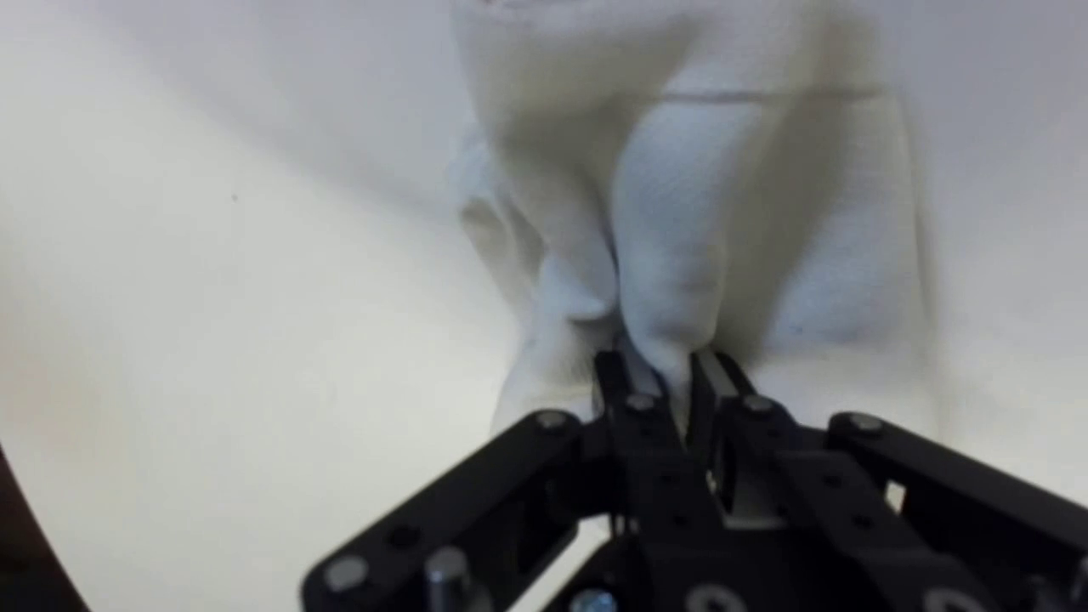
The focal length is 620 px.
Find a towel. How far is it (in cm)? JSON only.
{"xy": [682, 167], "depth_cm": 14.6}
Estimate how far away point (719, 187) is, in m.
0.15
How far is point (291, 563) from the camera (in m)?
0.26
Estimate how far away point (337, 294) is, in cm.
19.5
